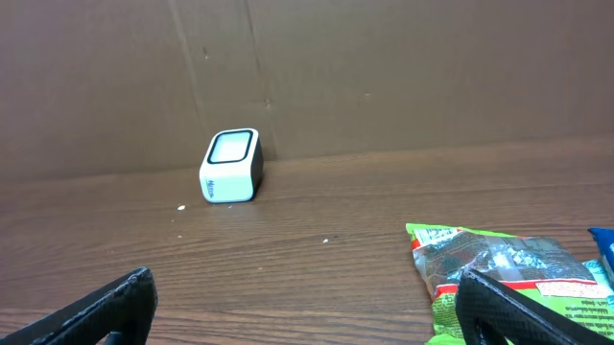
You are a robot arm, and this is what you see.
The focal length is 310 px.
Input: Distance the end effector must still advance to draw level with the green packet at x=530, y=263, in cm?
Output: 12.9 cm
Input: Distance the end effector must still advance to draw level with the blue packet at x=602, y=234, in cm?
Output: 15.2 cm
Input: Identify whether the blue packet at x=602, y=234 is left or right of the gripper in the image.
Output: right
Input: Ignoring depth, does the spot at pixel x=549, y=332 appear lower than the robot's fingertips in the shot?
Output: yes
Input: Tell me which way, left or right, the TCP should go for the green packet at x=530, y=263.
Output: right
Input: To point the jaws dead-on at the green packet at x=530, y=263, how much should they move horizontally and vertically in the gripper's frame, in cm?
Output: right by 18.5 cm; down by 10.3 cm
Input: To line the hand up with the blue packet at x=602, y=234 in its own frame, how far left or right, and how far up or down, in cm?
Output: right by 25.9 cm; down by 9.1 cm
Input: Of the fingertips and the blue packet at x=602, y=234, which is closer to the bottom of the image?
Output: the fingertips
